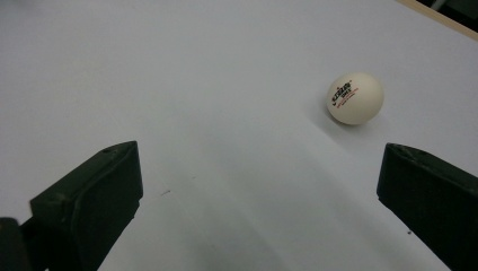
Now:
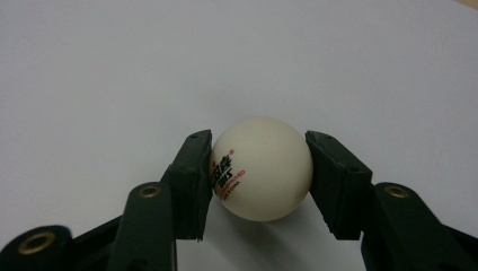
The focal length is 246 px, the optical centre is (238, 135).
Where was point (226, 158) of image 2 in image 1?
[347, 84]
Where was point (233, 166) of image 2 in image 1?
[352, 86]
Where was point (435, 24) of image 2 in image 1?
[456, 51]
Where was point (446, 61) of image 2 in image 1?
[462, 73]
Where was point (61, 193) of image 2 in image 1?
[239, 97]
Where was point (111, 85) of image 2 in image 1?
[255, 50]
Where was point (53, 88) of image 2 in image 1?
[222, 46]
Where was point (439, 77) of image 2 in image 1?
[456, 80]
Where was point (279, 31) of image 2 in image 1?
[353, 38]
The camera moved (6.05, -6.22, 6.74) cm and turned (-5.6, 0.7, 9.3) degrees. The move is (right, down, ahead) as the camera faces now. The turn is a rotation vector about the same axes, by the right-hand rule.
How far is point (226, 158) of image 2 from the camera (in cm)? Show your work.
In image 1: (347, 84)
Lens distortion: small
Corrected for the turn = (347, 84) rotated by (5.6, -0.7, -9.3) degrees = (335, 41)
Disparity in y = 41 - 158 = -117 px
Pixels from centre = 41 - 135 = -94 px
Depth = (focal length * move down - pixels from centre * move ahead) / disparity = (246 * (-6.22) - (-94) * 6.74) / (-117) = (-1530.12 - (-633.56)) / (-117) = -896.56 / (-117) = 7.7 cm
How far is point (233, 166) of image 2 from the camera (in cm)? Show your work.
In image 1: (352, 86)
Lens distortion: small
Corrected for the turn = (352, 86) rotated by (5.6, -0.7, -9.3) degrees = (340, 43)
Disparity in y = 43 - 166 = -123 px
Pixels from centre = 43 - 135 = -92 px
Depth = (focal length * move down - pixels from centre * move ahead) / disparity = (246 * (-6.22) - (-92) * 6.74) / (-123) = (-1530.12 - (-620.08)) / (-123) = -910.04 / (-123) = 7.4 cm
